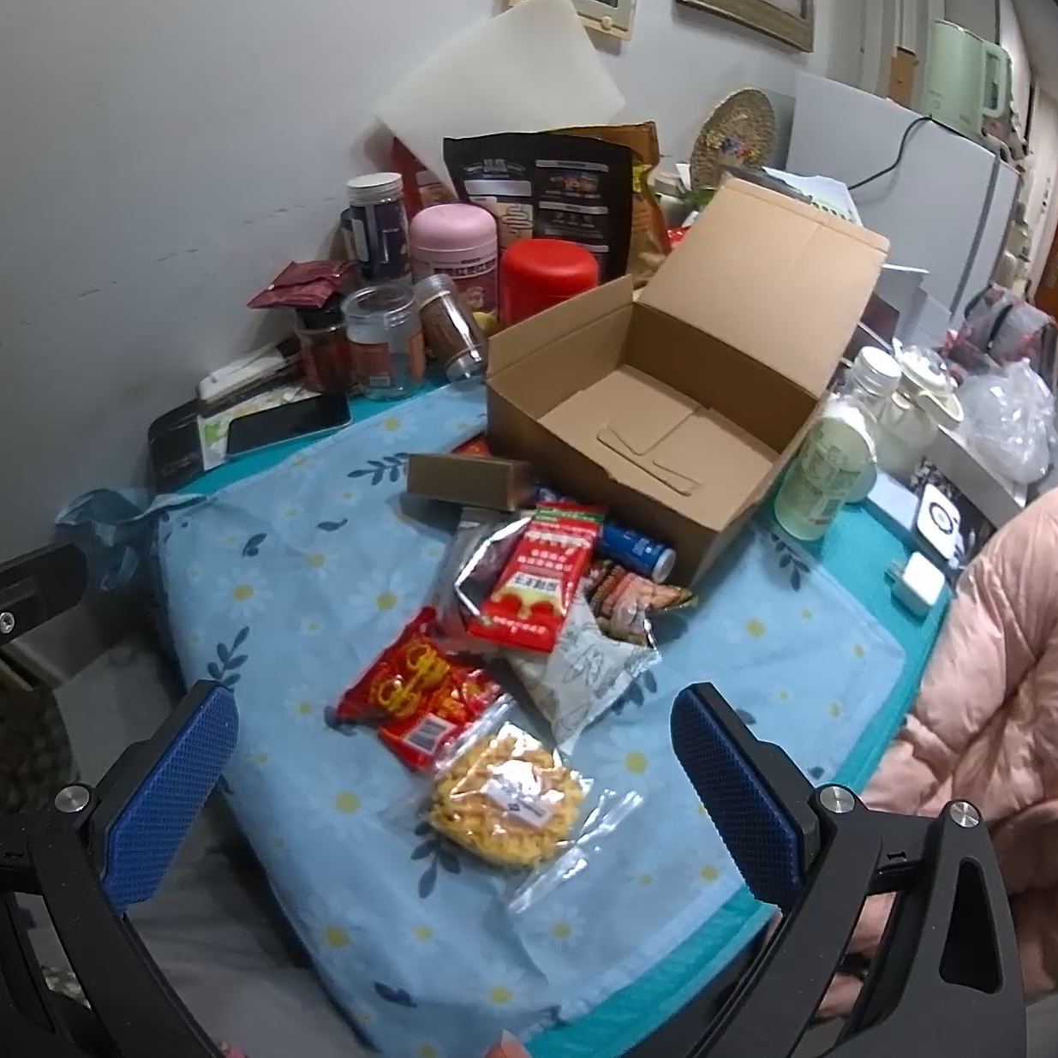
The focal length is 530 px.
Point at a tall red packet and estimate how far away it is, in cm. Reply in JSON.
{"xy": [525, 611], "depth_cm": 34.2}
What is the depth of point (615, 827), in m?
0.286
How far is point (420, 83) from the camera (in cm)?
47.0
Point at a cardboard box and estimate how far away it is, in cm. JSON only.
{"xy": [668, 406], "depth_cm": 53.3}
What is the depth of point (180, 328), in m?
0.554
